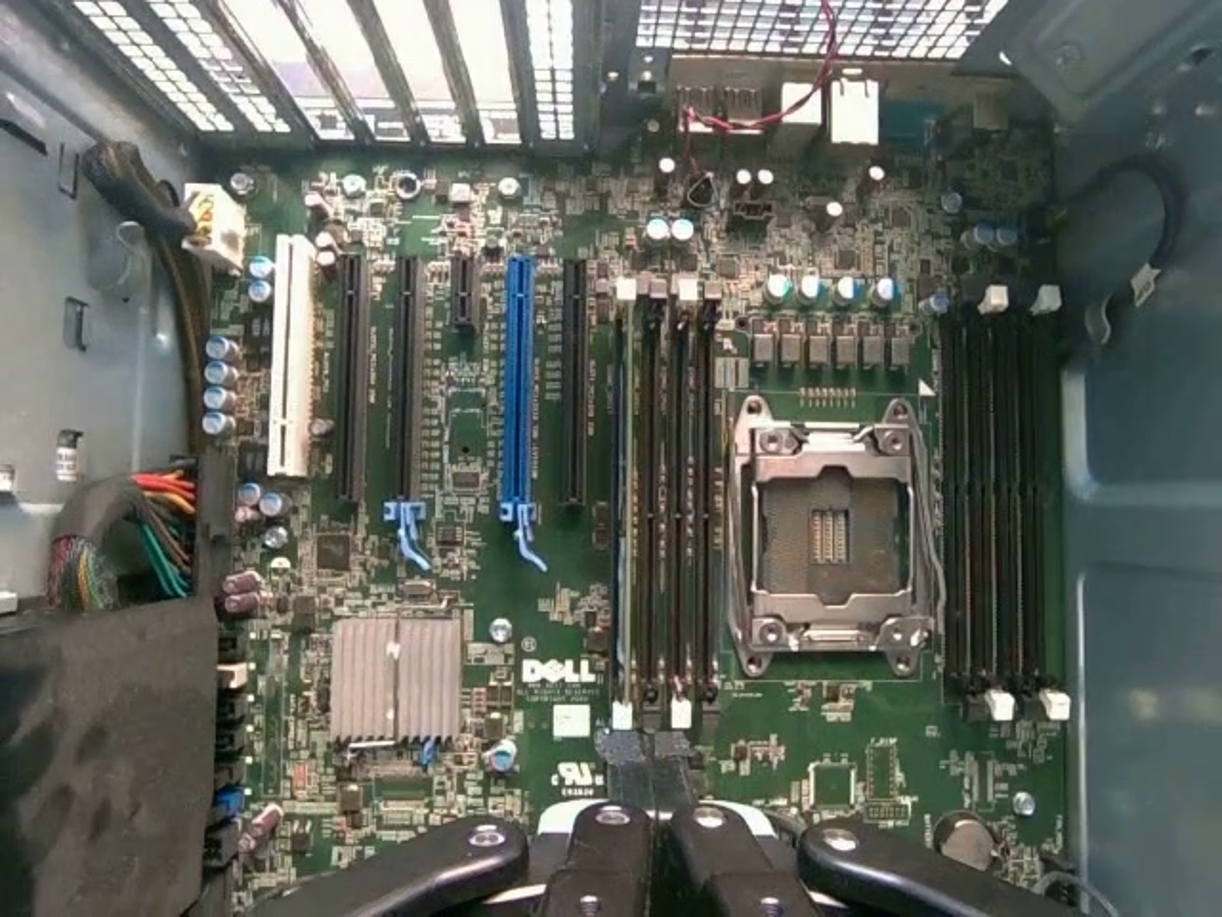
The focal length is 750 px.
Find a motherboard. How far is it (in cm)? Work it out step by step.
Pixel: (663, 440)
Edge pixels: (235, 523), (1056, 503)
Size in pixels = √((1056 - 235)² + (523 - 503)²) = 821 px
True size ≈ 30.5 cm
Distance = focal length · true size / size in pixels = 750 · 30.5 / 821 = 27.9 cm
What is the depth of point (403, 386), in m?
0.273
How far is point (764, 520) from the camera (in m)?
0.279
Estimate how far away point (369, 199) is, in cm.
28.4
